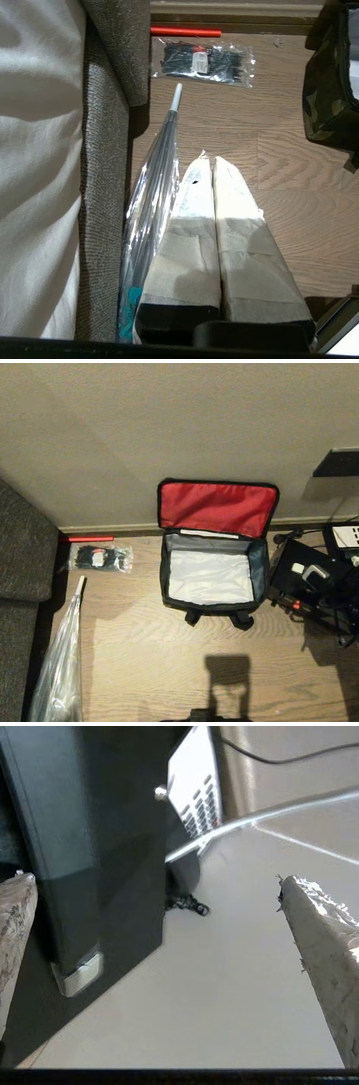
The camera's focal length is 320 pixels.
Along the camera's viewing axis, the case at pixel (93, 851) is 147 mm out.
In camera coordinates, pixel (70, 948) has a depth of 160 mm.
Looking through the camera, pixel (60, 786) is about 119 mm away.
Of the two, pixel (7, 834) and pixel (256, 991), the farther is pixel (256, 991).
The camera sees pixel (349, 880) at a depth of 460 mm.
